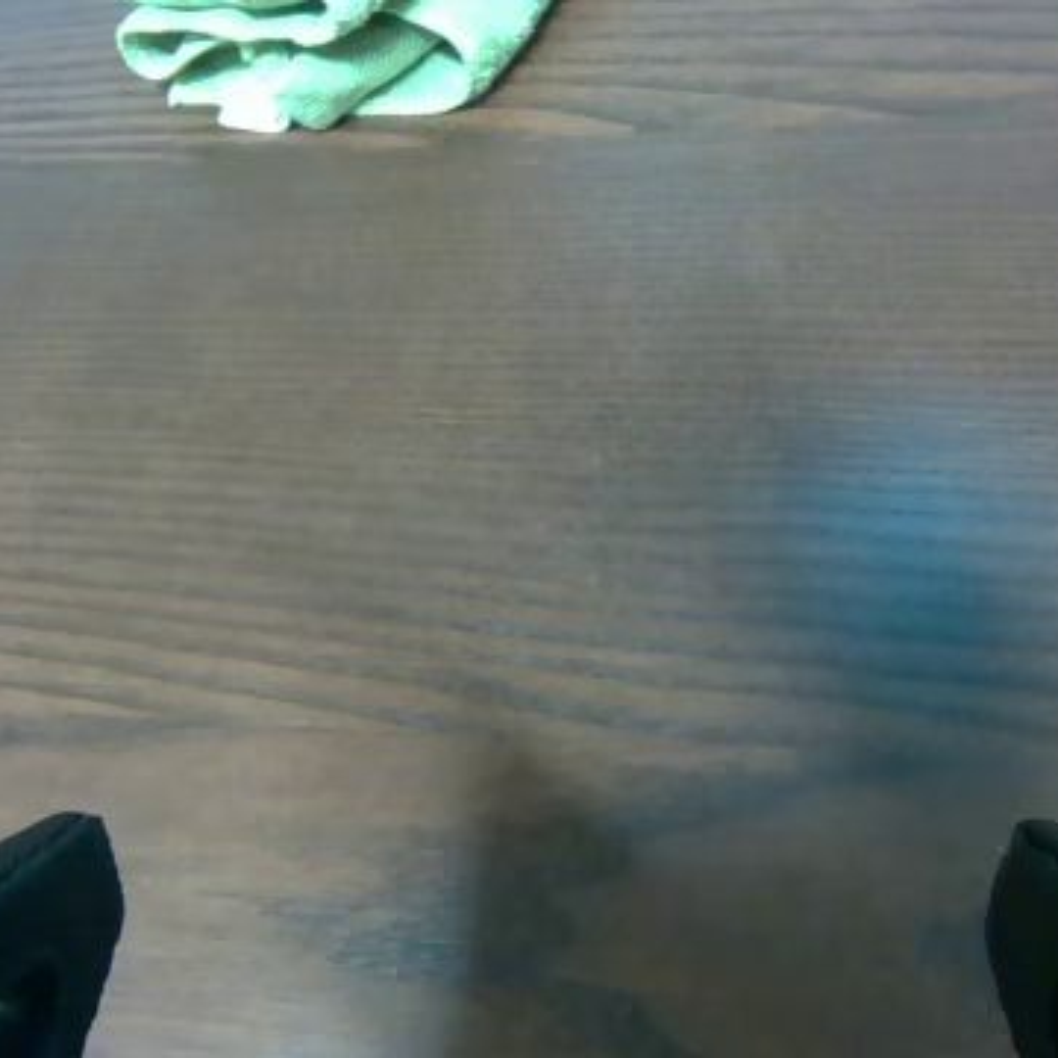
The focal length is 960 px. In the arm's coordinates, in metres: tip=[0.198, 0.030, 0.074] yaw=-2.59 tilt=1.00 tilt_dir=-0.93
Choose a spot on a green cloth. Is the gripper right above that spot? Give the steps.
Green cloth: at (307, 63)
Spot straight below the gripper: (603, 968)
Error right in the picture ≈ -0.079 m
Error up in the picture ≈ 0.245 m
Picture right, in the arm's axes = (cos(yaw), sin(yaw)) = (cos(-2.59), sin(-2.59)) = (-0.852, -0.524)
Picture up, in the arm's axes = (-sin(yaw), cos(yaw)) = (0.524, -0.852)
Move = error right · picture right + error up · picture up = -0.079 · (-0.852, -0.524) + 0.245 · (0.524, -0.852) = (0.196, -0.167) m
Goal = tip + move = (0.198, 0.030) + (0.196, -0.167) = (0.394, -0.137) m
Length of the move = √(0.196² + (-0.167)²) = 0.257 m
Lined up (within 0.02 m)? 0.257 ≥ 0.02, so no
